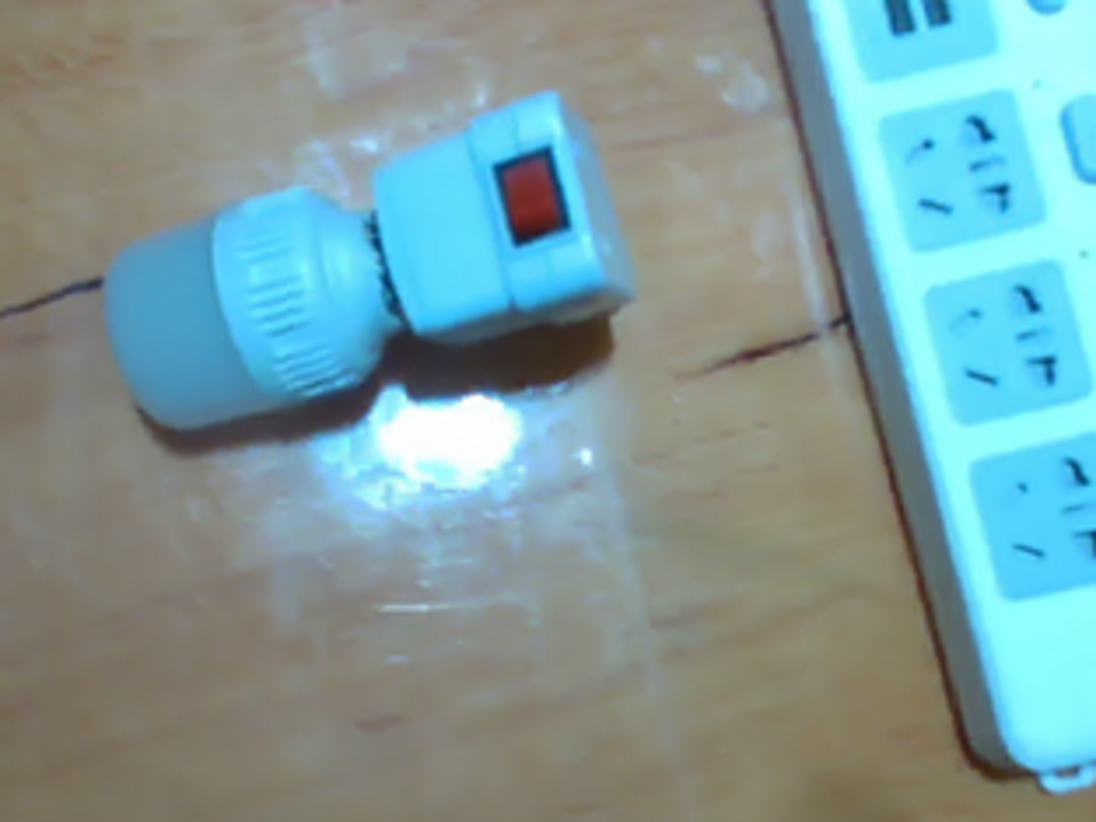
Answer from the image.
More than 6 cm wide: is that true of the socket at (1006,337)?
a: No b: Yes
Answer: a
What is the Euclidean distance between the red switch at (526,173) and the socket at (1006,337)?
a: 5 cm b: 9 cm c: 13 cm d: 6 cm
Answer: c
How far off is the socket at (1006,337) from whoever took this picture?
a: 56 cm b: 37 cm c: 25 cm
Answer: b
